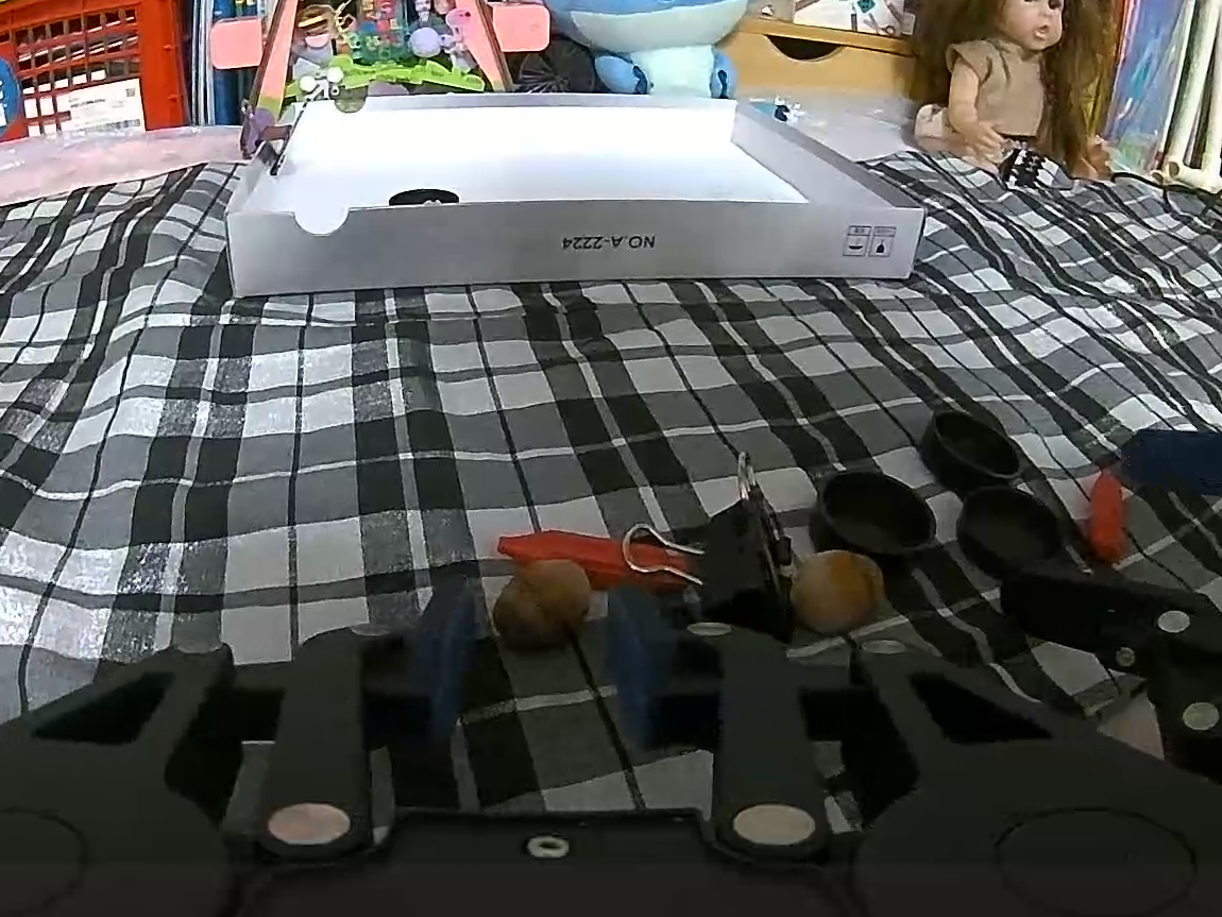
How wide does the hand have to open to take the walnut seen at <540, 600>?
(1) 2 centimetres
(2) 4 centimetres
(1)
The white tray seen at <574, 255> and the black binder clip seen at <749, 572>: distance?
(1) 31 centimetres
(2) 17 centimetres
(2)
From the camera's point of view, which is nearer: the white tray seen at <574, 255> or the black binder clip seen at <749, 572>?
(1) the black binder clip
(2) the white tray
(1)
